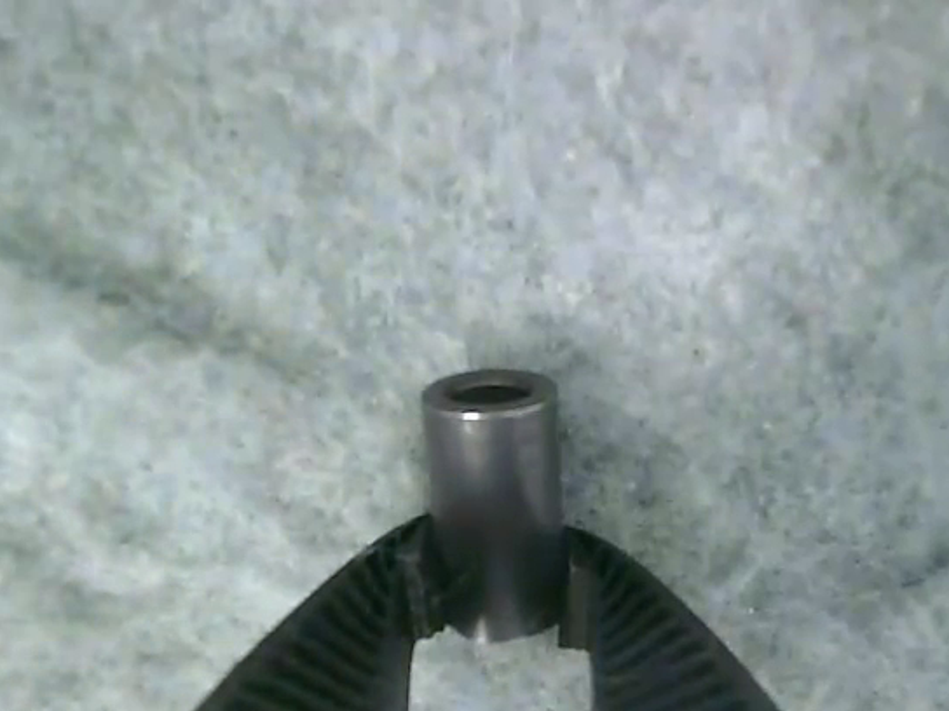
Input: What's the range from the camera to the sleeve @ column 491, row 490? Round it. Use a full sentence.
Output: The sleeve @ column 491, row 490 is at a depth of 4 in.
Input: Could a parallel gripper set to 1.5 in close around the sleeve @ column 491, row 490? Write 1 for yes and 0 for no.
Output: 1
